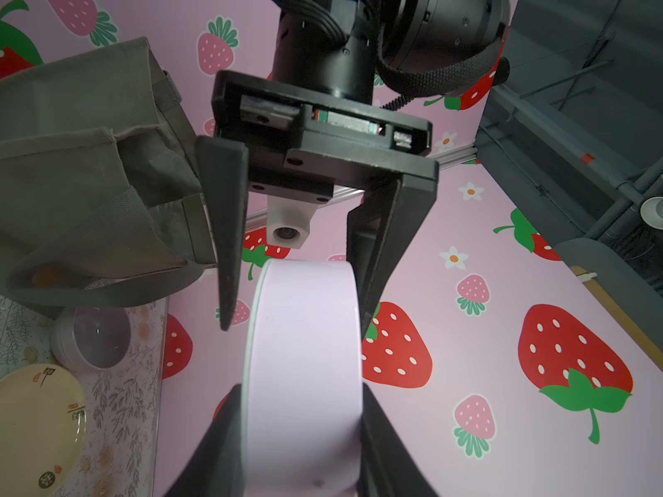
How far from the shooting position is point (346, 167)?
123mm

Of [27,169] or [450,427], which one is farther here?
[450,427]

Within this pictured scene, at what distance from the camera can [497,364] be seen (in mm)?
595

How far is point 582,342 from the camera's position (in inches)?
23.98

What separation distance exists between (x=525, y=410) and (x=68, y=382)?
75.9 cm

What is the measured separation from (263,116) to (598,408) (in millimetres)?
730

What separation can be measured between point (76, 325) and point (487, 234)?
85.1 centimetres

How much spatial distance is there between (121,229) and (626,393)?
0.830 metres

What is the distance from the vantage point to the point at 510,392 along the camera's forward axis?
1.864 ft

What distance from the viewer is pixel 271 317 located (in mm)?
88

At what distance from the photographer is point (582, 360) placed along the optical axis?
0.593 meters

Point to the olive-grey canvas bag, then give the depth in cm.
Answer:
(37, 172), 23.6 cm

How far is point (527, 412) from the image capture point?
21.72 inches

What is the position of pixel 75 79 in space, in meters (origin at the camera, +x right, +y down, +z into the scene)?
(-0.308, -0.190, 0.298)

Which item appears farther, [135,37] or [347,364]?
[135,37]

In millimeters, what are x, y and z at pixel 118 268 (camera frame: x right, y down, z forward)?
(-254, 22, 305)

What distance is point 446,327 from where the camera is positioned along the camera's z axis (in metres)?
0.638

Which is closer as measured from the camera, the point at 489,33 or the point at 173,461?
the point at 489,33
